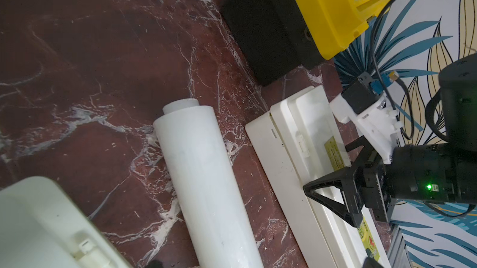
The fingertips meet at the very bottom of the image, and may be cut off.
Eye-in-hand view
1. Tell me whether the roll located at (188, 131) is left or right of the end effector.
left
2. how far ahead of the gripper tips is the roll along its axis
~0.129m
3. Would the jaws have to travel up or down in the wrist-cam image to be aimed directly at the roll?
up
